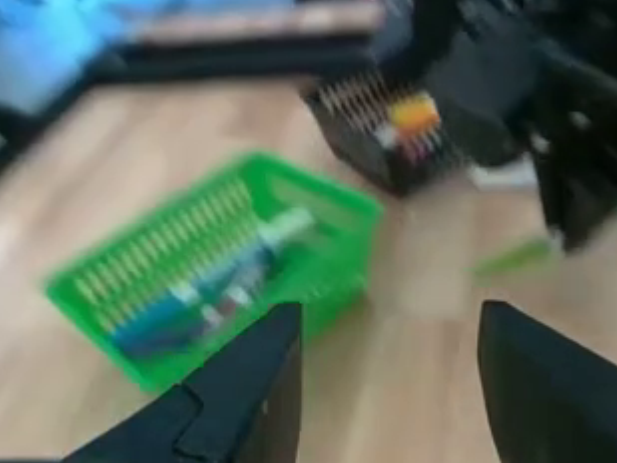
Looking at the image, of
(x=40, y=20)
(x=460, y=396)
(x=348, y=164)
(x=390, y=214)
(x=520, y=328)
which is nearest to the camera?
(x=520, y=328)

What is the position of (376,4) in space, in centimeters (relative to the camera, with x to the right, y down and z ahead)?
(7.6, -25.2, 71.1)

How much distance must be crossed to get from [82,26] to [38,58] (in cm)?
40.1

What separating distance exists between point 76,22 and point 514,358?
4.101m

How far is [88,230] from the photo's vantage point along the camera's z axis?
0.479 m

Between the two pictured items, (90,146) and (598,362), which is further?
(90,146)

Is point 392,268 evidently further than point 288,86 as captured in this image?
No

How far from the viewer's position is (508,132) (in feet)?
0.809

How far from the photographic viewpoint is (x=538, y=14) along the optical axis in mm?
269

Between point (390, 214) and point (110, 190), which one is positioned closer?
point (390, 214)

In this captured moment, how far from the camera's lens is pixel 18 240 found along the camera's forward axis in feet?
1.601

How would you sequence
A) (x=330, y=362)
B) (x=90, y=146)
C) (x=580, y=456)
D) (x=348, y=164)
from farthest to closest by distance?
(x=90, y=146) → (x=348, y=164) → (x=330, y=362) → (x=580, y=456)

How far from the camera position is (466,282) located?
0.363 metres

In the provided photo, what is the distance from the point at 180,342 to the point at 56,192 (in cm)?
24.9

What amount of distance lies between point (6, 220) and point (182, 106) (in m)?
0.189

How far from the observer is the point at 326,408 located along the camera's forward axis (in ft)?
1.035

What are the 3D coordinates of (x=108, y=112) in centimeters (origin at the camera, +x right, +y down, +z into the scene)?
(-19.4, -11.6, 63.6)

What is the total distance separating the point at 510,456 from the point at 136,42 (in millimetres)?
708

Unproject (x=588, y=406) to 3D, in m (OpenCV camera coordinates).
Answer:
(0.030, 0.019, 0.069)

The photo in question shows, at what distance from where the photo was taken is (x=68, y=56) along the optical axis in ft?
10.951

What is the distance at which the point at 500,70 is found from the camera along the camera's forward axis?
0.845 ft

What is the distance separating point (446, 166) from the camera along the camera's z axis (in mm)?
442

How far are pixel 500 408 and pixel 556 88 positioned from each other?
18.7cm
